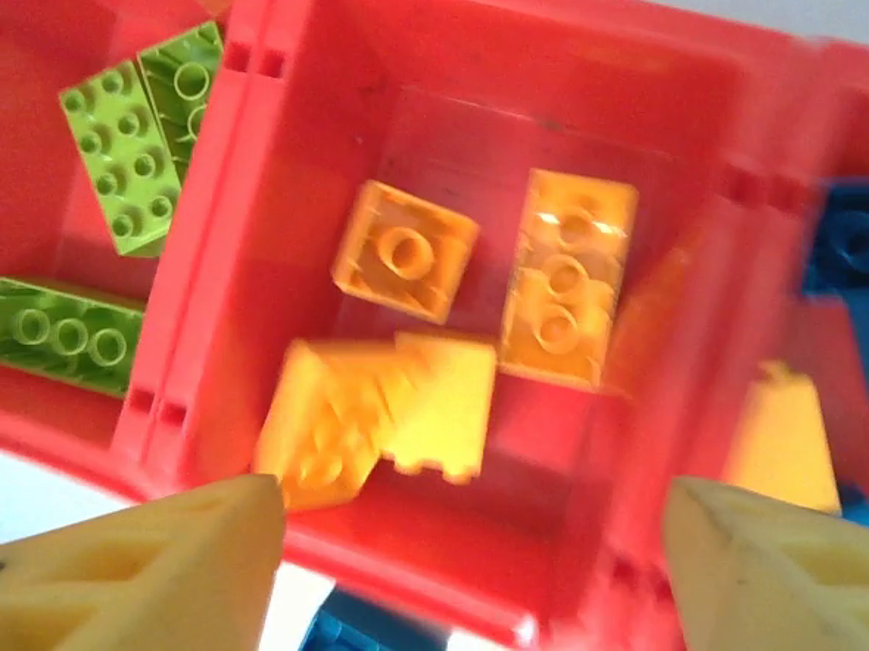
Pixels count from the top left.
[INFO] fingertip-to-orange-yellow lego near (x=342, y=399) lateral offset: Left: 36 millimetres.
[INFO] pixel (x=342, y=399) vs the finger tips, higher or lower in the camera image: Higher.
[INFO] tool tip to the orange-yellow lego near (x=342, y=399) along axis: 58 millimetres.
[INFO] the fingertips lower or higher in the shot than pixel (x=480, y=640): Higher.
